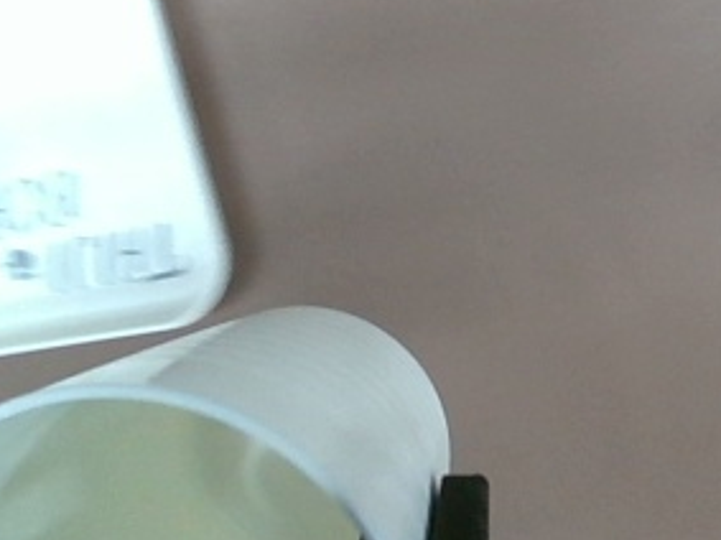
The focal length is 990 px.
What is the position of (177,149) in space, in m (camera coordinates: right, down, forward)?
(-0.073, -0.050, 0.411)

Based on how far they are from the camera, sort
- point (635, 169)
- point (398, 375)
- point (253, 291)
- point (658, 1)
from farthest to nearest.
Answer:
point (253, 291), point (635, 169), point (658, 1), point (398, 375)

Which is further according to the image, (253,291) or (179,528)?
(253,291)

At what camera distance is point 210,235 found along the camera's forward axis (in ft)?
1.379

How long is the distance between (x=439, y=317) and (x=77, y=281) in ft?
0.513

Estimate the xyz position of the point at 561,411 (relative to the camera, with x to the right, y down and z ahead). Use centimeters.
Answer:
(8.5, 5.9, 41.5)

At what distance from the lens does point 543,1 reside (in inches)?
14.12

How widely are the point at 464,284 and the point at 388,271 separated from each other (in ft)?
0.105

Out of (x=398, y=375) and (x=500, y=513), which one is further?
(x=500, y=513)

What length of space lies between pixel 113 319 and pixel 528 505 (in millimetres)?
196

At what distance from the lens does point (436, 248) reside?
0.403 m

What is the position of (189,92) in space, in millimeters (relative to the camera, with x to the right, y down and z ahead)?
(-68, -72, 405)

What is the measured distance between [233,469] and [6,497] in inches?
2.19

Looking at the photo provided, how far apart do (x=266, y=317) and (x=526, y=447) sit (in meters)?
0.251

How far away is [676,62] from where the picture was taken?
35.4 cm

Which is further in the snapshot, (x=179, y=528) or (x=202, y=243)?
(x=202, y=243)

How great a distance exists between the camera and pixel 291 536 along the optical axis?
0.710ft

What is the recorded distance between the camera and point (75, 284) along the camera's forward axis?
444mm

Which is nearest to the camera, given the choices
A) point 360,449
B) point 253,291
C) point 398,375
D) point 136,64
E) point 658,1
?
point 360,449

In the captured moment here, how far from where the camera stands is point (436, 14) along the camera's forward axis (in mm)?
370

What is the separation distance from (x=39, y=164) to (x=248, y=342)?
0.293 m

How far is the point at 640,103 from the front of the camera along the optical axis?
36.3cm

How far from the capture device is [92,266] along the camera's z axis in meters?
0.440
